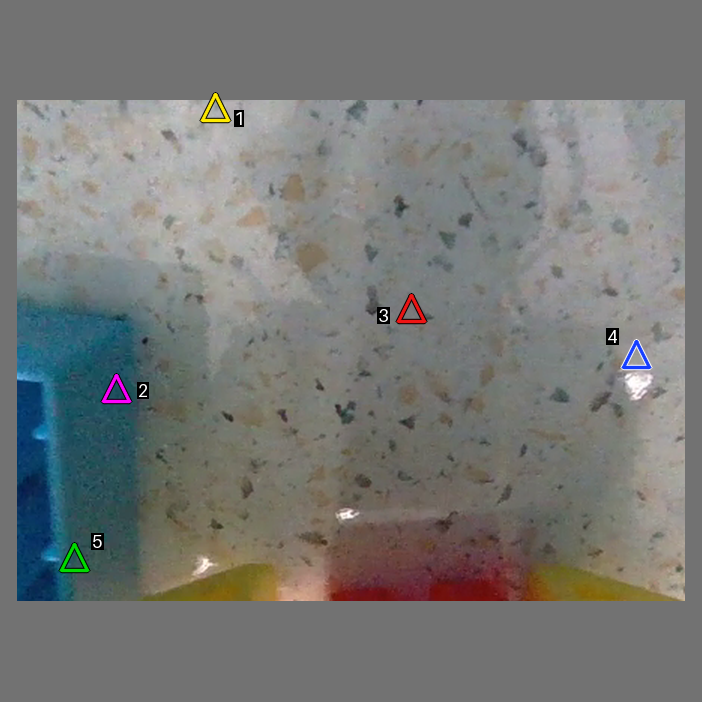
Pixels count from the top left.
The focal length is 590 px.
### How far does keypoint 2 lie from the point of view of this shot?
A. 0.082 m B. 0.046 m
A

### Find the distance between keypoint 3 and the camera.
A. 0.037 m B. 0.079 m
B

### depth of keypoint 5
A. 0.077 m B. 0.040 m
A

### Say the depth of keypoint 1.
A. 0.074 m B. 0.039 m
A

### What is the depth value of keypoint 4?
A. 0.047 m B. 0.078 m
B

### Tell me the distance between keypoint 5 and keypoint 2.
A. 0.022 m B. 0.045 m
A

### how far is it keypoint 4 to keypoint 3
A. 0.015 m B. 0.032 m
B

